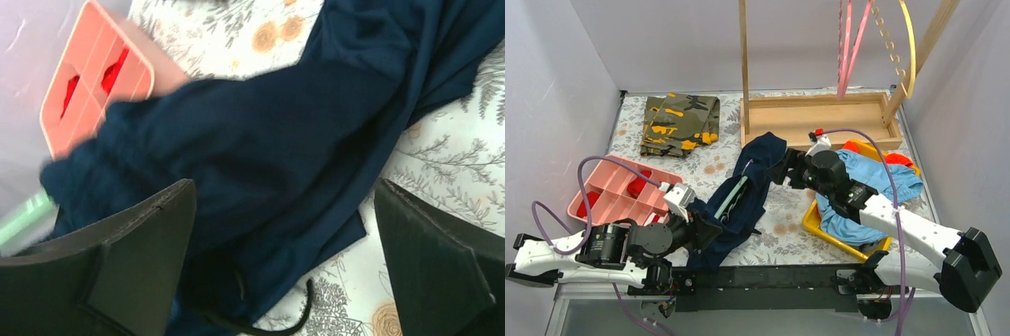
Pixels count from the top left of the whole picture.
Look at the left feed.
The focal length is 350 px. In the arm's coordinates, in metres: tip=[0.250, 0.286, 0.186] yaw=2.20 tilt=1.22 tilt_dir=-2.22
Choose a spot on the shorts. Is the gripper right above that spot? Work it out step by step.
Shorts: at (296, 129)
Where the gripper would land: (420, 207)
Gap right in the image ≈ -0.027 m
Gap up in the image ≈ 0.041 m
Image right, in the arm's axes = (cos(yaw), sin(yaw)) = (cos(2.20), sin(2.20)) = (-0.589, 0.808)
Image up, in the arm's axes = (-sin(yaw), cos(yaw)) = (-0.808, -0.589)
Move = gap right · image right + gap up · image up = -0.027 · (-0.589, 0.808) + 0.041 · (-0.808, -0.589) = (-0.017, -0.046) m
Goal = tip + move = (0.250, 0.286) + (-0.017, -0.046) = (0.233, 0.240) m
Length of the move = √((-0.017)² + (-0.046)²) = 0.049 m
Lined up (within 0.02 m)? 0.049 ≥ 0.02, so no
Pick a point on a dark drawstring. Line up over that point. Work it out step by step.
Dark drawstring: at (271, 333)
Where the gripper would land: (420, 207)
Gap right in the image ≈ -0.142 m
Gap up in the image ≈ -0.112 m
Image right, in the arm's axes = (cos(yaw), sin(yaw)) = (cos(2.20), sin(2.20)) = (-0.589, 0.808)
Image up, in the arm's axes = (-sin(yaw), cos(yaw)) = (-0.808, -0.589)
Move = gap right · image right + gap up · image up = -0.142 · (-0.589, 0.808) + (-0.112) · (-0.808, -0.589) = (0.174, -0.049) m
Goal = tip + move = (0.250, 0.286) + (0.174, -0.049) = (0.424, 0.237) m
Length of the move = √(0.174² + (-0.049)²) = 0.181 m
Lined up already (within 0.02 m)? 0.181 ≥ 0.02, so no
